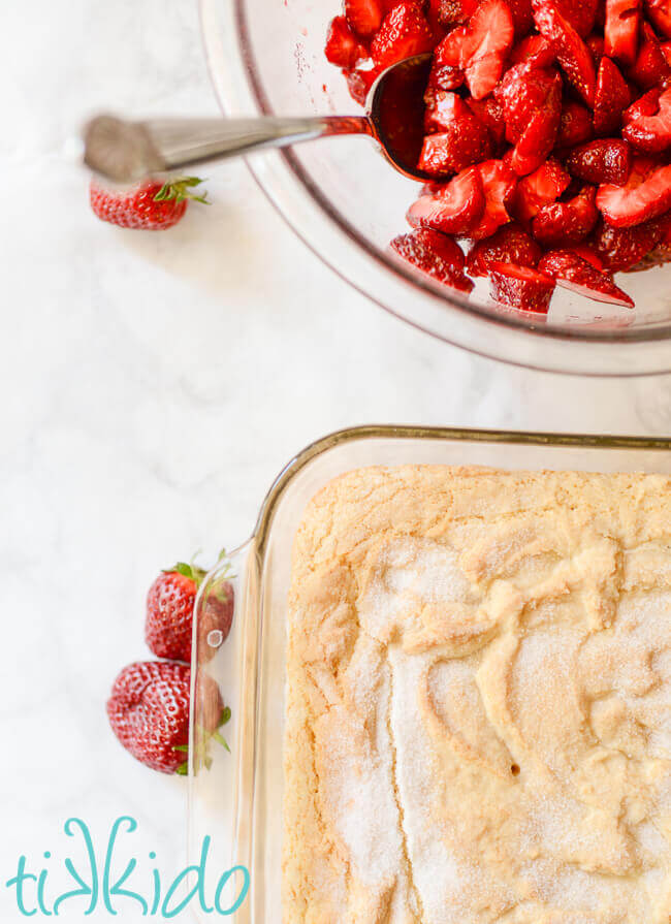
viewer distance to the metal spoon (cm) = 44.7
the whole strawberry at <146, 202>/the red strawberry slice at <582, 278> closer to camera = red strawberry slice
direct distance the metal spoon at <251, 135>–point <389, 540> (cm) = 14.9
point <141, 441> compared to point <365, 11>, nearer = point <365, 11>
